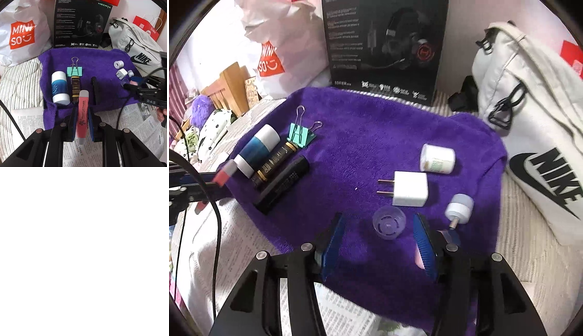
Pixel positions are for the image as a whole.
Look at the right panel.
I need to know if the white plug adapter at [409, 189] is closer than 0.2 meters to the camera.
Yes.
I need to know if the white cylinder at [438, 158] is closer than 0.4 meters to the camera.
Yes.
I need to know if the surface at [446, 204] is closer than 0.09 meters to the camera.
No.
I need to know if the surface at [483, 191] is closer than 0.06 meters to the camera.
No.
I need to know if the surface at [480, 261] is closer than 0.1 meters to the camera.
Yes.
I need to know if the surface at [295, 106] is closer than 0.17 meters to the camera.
No.
